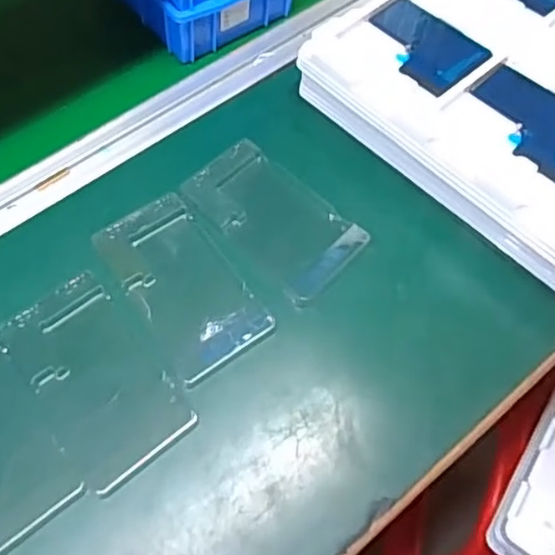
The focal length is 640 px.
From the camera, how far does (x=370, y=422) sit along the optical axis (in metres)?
0.42

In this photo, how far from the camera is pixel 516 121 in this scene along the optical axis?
0.47 m

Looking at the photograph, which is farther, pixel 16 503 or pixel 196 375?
pixel 196 375

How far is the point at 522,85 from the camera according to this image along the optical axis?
48.5 cm

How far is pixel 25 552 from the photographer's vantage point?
0.36 meters

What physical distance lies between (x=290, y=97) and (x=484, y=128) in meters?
0.15

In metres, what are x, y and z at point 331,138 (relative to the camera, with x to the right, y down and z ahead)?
(0.041, -0.111, 0.505)

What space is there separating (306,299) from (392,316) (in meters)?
0.06

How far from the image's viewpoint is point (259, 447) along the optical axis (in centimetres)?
40.8

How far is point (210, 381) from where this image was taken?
41.9cm

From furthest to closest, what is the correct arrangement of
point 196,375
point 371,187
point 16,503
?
point 371,187 → point 196,375 → point 16,503

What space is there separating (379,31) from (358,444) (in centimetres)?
30.1

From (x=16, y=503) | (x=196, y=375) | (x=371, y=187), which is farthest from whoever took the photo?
(x=371, y=187)

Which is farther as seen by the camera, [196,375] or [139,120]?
[139,120]

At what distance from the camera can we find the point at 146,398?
409mm

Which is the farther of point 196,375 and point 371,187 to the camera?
point 371,187

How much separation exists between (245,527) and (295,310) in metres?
0.14

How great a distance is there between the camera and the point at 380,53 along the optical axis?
48.5 centimetres

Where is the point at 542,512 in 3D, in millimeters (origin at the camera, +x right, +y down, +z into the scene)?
(215, 189, 620)

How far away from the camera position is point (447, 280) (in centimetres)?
47.2

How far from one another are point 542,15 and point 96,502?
1.558 ft

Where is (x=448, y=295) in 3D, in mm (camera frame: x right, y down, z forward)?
(113, 8, 469)

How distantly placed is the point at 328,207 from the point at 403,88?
0.10m
